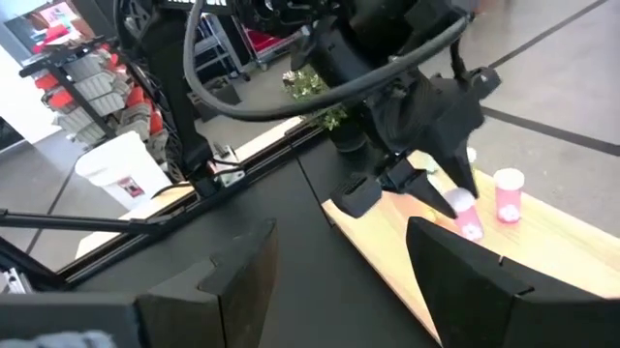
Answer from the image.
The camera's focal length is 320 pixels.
### Find the depth of the spot at 138,249. Measure in cm. Use a full sentence.
The spot at 138,249 lies at roughly 64.8 cm from the camera.

### What's the straight distance from the spot at 96,191 over to the spot at 571,38 in cm? Use a full sentence.
The Euclidean distance from the spot at 96,191 to the spot at 571,38 measures 414.2 cm.

### So which is further, the spot at 171,249 or the spot at 483,258? Use a full sentence.
Ranking the spot at 171,249 and the spot at 483,258 by depth, the farther comes out as the spot at 171,249.

### Which lies at a shorter distance from the camera: the spot at 96,191 or the spot at 142,146? Use a full sentence.
Weighing the spot at 96,191 against the spot at 142,146 for camera distance, the nearer is the spot at 142,146.

### please estimate depth for the spot at 416,143
Measure in cm. Use a full sentence.
The camera sees the spot at 416,143 at a depth of 24.1 cm.

### From where this photo was taken, how far away is the spot at 571,38 in cm? Use a full sentence.
The spot at 571,38 lies at roughly 222.1 cm from the camera.

### Can you estimate how far the spot at 483,258 is from the spot at 138,249 in cm? Use a full sentence.
The real-world distance between the spot at 138,249 and the spot at 483,258 is approximately 71.5 cm.

